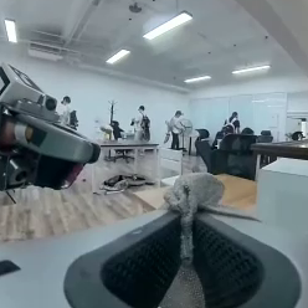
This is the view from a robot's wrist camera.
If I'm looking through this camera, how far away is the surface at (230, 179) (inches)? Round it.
51 in.
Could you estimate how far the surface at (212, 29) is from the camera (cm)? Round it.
388 cm.
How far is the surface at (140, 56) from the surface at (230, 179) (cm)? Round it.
603 cm.
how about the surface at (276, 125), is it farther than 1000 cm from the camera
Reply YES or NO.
NO.
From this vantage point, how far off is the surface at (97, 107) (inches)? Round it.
242 in.
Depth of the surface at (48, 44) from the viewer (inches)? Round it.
185 in.
